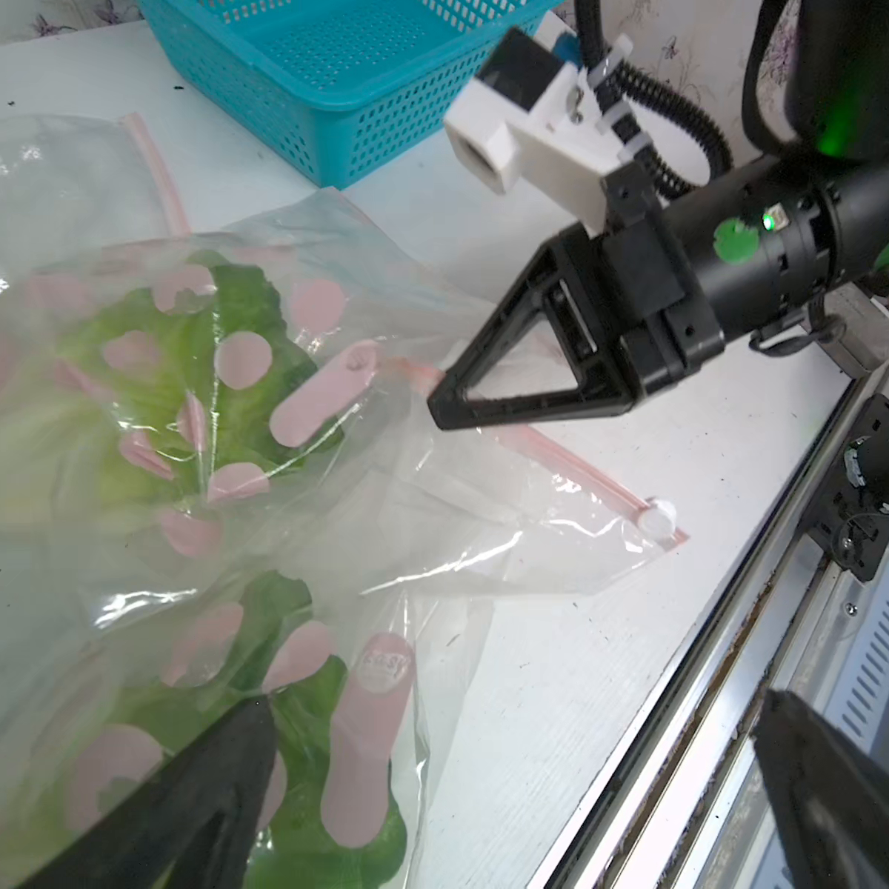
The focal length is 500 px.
### Tell me whether the jaws would still fall short of the blue basket seen at (318, 97) once pushed 79 centimetres along their axis. Write 1 for yes and 0 for no.
0

### Before grasping the blue basket seen at (318, 97), should you move the gripper right? Write 1 for yes and 0 for no.
0

### Looking through the gripper camera, what's the vertical distance between the gripper's aim line and the blue basket seen at (318, 97), in cm?
Up: 12.8 centimetres

